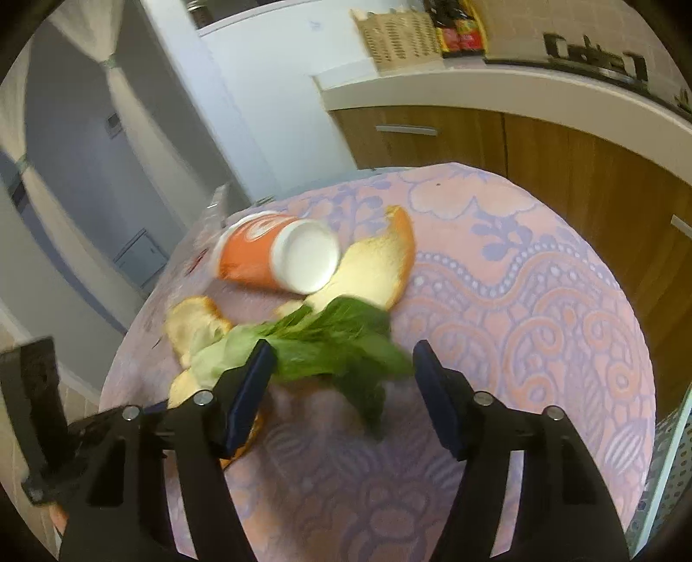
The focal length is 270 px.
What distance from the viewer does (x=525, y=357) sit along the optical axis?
0.387 ft

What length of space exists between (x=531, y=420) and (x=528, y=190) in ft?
1.042

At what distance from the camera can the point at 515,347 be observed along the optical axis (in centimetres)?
12.4

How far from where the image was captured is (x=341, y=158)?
0.587 meters

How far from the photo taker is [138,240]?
152.1 centimetres

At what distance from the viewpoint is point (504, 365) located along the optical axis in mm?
121

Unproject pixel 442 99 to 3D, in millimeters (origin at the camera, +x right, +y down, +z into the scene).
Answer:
(129, -239, 273)

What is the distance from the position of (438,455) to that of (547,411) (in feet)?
0.208

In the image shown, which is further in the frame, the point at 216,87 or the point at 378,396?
the point at 216,87

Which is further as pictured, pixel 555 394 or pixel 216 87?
pixel 216 87

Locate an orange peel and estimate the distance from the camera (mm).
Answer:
[381, 259], 173 mm

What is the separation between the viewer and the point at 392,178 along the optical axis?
0.928ft

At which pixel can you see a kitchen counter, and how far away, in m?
[475, 87], 0.219 m

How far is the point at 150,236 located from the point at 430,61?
2001 millimetres

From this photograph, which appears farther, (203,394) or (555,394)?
(555,394)

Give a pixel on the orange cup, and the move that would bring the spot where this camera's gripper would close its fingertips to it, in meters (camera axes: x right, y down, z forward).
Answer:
(268, 255), offset (-0.053, -0.054, 0.048)

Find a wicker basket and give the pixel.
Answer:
(398, 34)

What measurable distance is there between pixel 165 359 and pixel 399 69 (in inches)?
26.43

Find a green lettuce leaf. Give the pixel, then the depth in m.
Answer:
[337,341], 0.116 m

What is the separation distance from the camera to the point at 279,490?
0.117m

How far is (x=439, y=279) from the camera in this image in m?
0.176

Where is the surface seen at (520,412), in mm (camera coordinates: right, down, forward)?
(60, 45, 68)
